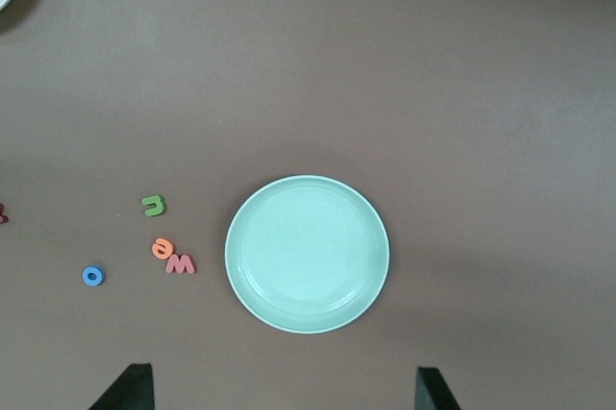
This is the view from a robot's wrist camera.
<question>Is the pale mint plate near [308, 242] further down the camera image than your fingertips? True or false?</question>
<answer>false</answer>
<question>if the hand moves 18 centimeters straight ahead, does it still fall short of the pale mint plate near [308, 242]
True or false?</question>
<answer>true</answer>
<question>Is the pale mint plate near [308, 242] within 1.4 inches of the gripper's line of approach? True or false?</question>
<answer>true</answer>
